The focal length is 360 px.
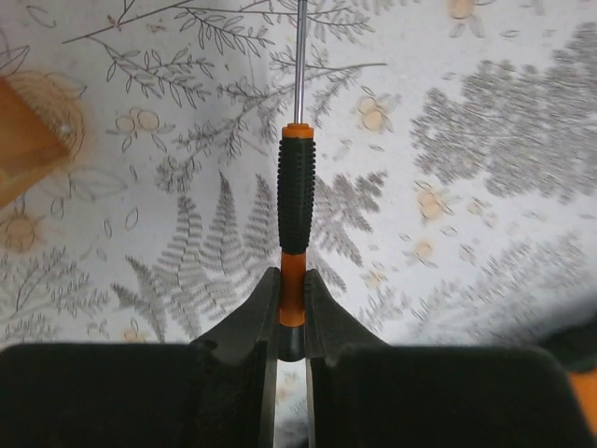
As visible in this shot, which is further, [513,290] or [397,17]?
[513,290]

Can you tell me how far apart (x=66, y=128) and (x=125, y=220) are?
0.159ft

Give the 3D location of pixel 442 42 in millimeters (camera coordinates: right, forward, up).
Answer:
(65, 165, 86)

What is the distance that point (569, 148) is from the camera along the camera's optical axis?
0.192 m

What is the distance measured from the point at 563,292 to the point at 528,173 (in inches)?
3.57

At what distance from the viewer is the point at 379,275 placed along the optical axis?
20.8cm

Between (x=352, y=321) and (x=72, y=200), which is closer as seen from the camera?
(x=352, y=321)

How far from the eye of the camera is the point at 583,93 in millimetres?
182

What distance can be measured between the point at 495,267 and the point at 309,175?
0.152 m

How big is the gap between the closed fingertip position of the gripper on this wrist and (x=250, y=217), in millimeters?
50

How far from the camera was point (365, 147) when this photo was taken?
18.0 cm

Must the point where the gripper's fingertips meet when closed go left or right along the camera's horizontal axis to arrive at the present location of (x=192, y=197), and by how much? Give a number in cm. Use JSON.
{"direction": "left", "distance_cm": 5.0}

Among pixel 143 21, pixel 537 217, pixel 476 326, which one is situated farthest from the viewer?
pixel 476 326

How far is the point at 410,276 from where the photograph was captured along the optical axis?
21.1 centimetres

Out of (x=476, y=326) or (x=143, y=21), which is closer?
(x=143, y=21)

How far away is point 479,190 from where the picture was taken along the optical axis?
0.195 meters

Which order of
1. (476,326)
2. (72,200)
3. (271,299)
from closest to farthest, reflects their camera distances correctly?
(271,299) → (72,200) → (476,326)

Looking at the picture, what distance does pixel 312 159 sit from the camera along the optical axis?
12.4cm

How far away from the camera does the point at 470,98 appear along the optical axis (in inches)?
6.94

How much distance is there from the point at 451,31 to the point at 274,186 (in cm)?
10.8

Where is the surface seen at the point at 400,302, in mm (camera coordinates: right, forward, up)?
(60, 217, -44)

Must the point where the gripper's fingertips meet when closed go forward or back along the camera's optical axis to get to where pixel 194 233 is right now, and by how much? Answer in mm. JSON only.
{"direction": "forward", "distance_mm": 37}

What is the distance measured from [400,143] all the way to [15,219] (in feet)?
0.630

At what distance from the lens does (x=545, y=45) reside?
171mm

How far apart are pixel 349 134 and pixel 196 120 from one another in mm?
72

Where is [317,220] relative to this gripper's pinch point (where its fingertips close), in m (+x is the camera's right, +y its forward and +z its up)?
(0.013, 0.042, 0.023)

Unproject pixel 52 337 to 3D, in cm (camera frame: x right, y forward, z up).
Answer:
(-13.8, 20.0, -6.0)
